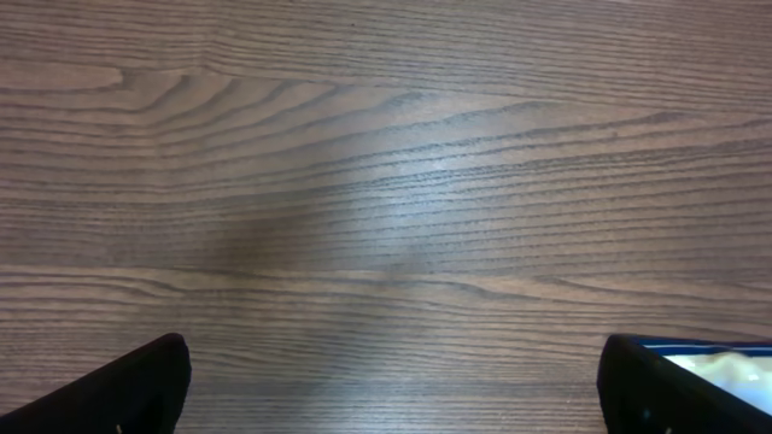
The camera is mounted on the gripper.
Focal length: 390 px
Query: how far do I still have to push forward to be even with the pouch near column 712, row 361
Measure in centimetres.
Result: 13.7 cm
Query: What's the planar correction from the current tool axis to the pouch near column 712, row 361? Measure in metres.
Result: 0.237 m to the right and 0.145 m down
